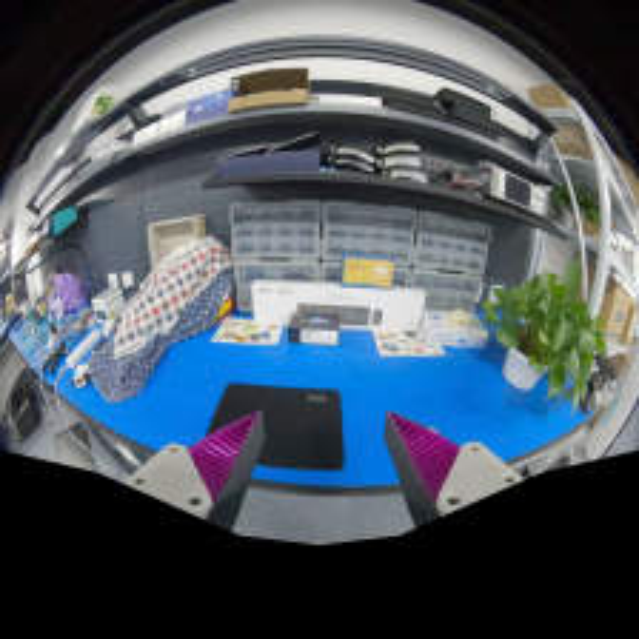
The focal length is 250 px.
The 3D distance between the spot at pixel 203,355 and the spot at pixel 315,300 comes to 36.8 cm.
The distance separating the spot at pixel 155,206 and the spot at pixel 460,132 is roughly 122.8 cm.
The camera's distance to the spot at pixel 460,132 comes out to 50.2 cm.
